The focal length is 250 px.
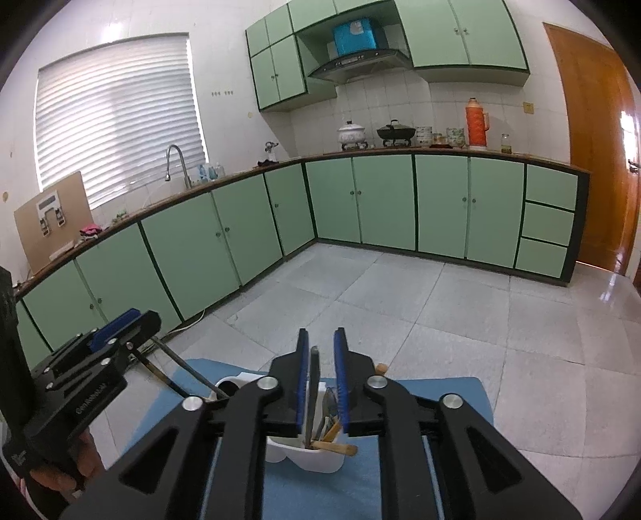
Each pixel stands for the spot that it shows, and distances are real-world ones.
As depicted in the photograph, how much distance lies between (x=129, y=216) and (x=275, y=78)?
68.02 inches

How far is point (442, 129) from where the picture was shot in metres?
1.552

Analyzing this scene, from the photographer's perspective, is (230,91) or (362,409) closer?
(362,409)

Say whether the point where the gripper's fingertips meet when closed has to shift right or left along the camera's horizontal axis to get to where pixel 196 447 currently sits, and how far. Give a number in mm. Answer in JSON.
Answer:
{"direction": "left", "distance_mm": 39}

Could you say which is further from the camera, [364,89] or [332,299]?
[364,89]

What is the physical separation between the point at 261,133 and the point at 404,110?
1.375 metres

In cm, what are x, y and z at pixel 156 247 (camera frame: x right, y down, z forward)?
(-92.6, -13.9, 115.3)

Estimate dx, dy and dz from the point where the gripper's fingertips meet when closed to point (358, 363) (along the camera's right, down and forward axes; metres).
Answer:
(0.015, 0.001, -0.033)

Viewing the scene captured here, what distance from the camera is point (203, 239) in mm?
1378

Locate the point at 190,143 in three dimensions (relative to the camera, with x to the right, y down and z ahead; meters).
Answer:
(-1.072, -1.057, 1.605)

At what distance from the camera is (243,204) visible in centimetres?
156.2

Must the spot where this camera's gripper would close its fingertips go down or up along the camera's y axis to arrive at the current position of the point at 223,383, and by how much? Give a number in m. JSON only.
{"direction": "down", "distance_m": 0.097}

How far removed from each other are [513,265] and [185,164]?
99.35 inches

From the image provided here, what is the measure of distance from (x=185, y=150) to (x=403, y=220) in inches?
70.50

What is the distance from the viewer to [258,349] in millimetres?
1179

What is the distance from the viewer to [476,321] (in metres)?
1.059

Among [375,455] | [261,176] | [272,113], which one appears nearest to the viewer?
[375,455]

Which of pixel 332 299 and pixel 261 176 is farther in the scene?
pixel 261 176

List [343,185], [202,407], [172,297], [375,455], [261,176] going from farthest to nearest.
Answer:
[343,185] → [261,176] → [172,297] → [375,455] → [202,407]

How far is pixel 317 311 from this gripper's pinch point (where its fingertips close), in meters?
1.267

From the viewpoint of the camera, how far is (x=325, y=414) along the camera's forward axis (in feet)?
0.715

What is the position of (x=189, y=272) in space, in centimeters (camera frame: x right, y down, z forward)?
(-79.8, -0.2, 134.7)

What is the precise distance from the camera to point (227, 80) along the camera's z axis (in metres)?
1.644

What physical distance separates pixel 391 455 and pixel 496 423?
952 millimetres

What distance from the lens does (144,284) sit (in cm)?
112.9

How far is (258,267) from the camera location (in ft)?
5.801

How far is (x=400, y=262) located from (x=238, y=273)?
113.7cm
